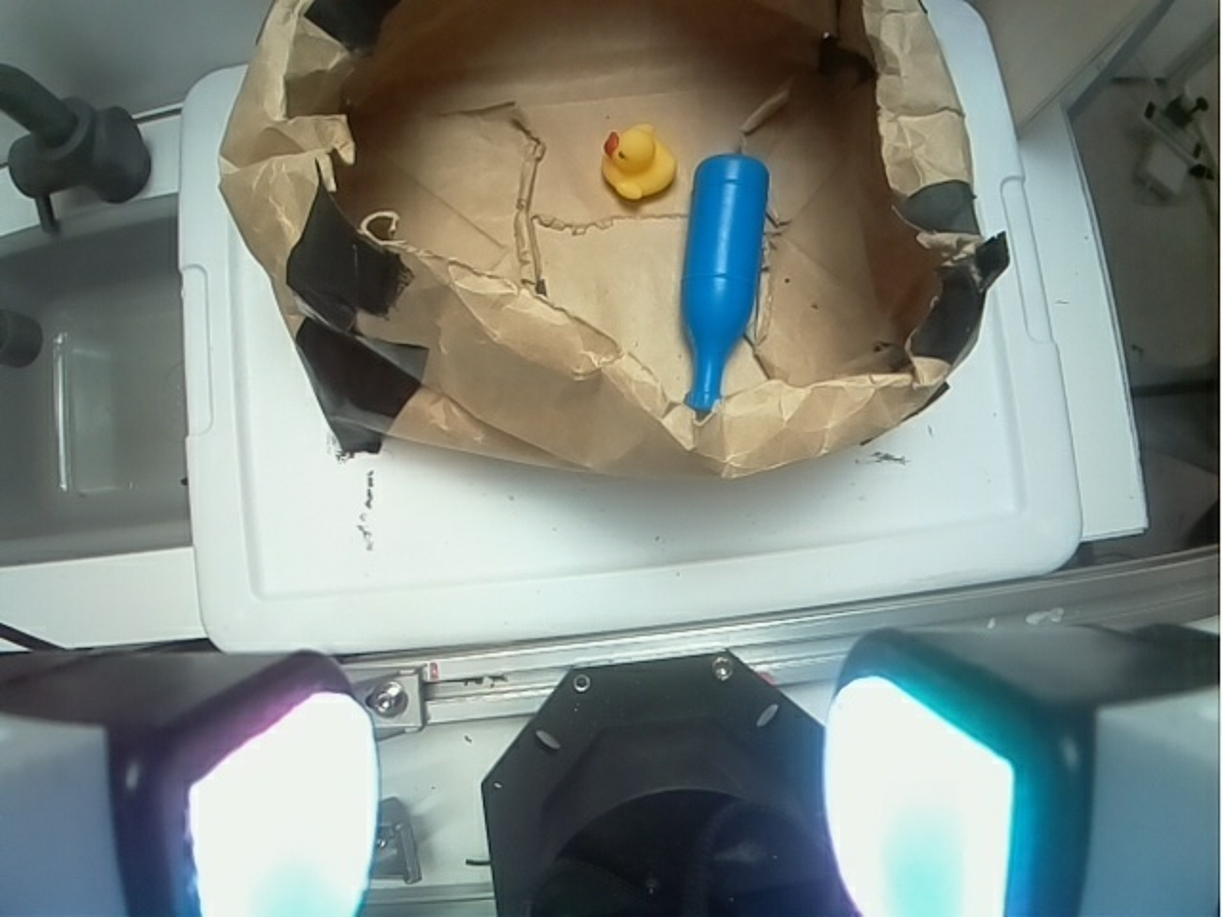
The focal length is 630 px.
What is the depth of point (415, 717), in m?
0.282
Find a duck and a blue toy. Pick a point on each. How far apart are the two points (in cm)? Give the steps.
Duck: pixel (638, 163), depth: about 28.0 cm
Blue toy: pixel (722, 268), depth: about 27.1 cm
Difference across the image: about 6.2 cm
Depth difference = 28.0 - 27.1 = 0.9 cm
Straight-line distance = sqrt(difference across the image^2 + depth difference^2) = sqrt(6.2^2 + 0.9^2) = 6.3 cm
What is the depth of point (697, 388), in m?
0.284
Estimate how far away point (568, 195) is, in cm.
29.7
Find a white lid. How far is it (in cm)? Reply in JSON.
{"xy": [573, 553], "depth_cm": 28.9}
